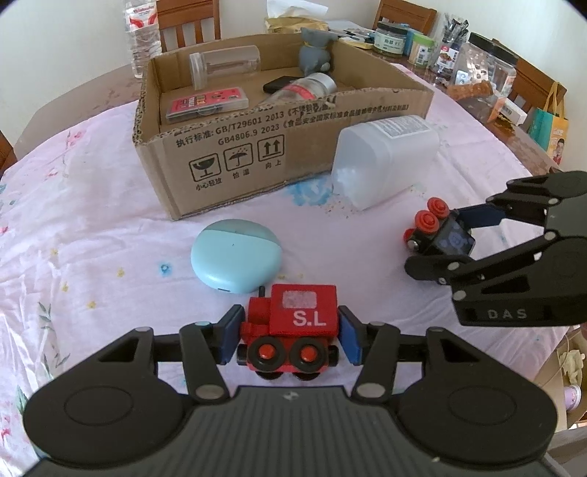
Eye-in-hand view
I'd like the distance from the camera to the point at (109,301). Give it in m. 0.161 m
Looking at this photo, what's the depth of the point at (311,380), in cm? 14.1 cm
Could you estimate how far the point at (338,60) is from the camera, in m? 0.305 m
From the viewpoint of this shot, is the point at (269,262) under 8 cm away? no
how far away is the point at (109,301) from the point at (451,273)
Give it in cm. 22.1 cm
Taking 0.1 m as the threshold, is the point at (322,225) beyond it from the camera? yes
